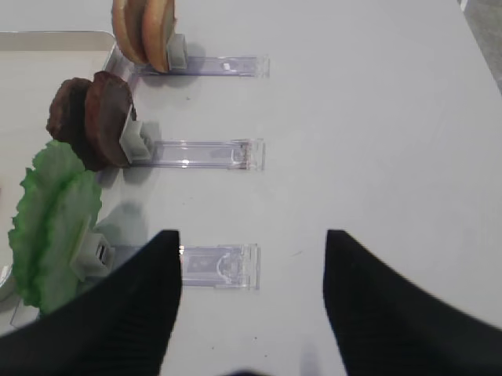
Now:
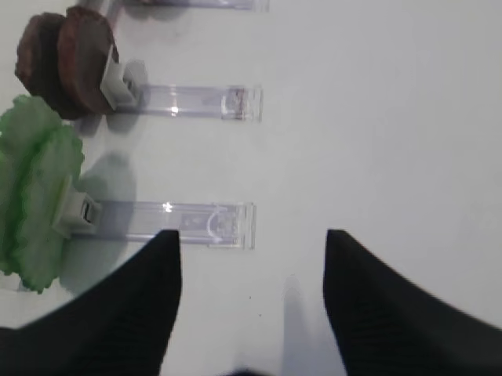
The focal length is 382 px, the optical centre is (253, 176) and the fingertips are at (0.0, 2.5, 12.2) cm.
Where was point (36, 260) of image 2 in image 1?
[53, 296]
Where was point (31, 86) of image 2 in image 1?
[60, 138]
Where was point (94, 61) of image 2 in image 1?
[115, 118]
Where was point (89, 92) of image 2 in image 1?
[109, 144]
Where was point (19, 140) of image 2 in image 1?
[49, 177]
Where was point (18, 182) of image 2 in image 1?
[45, 214]
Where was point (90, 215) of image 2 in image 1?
[105, 258]
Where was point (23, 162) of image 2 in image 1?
[51, 197]
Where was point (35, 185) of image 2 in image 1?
[60, 217]
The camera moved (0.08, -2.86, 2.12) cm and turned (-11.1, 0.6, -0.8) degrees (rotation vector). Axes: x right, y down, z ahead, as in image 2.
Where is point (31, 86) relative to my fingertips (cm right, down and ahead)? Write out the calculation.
Same point in image 1: (60, 138)
Lens distortion: small
Without the rotation = (60, 138) rotated by (11.1, -0.6, 0.8) degrees = (48, 57)
Disparity in y = 57 - 86 = -29 px
Pixels from centre = 57 - 176 = -119 px
Depth = (focal length * move down - pixels from centre * move ahead) / disparity = (382 * (-2.86) - (-119) * 2.12) / (-29) = (-1092.52 - (-252.28)) / (-29) = -840.24 / (-29) = 29.0 cm
Right of the camera ~ -16.7 cm
Down from the camera ~ -6.7 cm
Offset = (right, down, depth) - fingertips = (-16.7, -6.7, 29.0) - (0.0, 2.5, 12.2) = (-16.7, -9.2, 16.8) cm
If I closed now, would that point be between the fingertips? no
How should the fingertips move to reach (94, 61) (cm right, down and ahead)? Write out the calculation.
Same point in image 1: (115, 118)
Lens distortion: small
Without the rotation = (115, 118) rotated by (11.1, -0.6, 0.8) degrees = (105, 36)
Disparity in y = 36 - 61 = -25 px
Pixels from centre = 36 - 176 = -140 px
Depth = (focal length * move down - pixels from centre * move ahead) / disparity = (382 * (-2.86) - (-140) * 2.12) / (-25) = (-1092.52 - (-296.8)) / (-25) = -795.72 / (-25) = 31.8 cm
Right of the camera ~ -13.0 cm
Down from the camera ~ -9.4 cm
Offset = (right, down, depth) - fingertips = (-13.0, -9.4, 31.8) - (0.0, 2.5, 12.2) = (-13.0, -11.9, 19.6) cm
If I closed now, would that point be between the fingertips? no
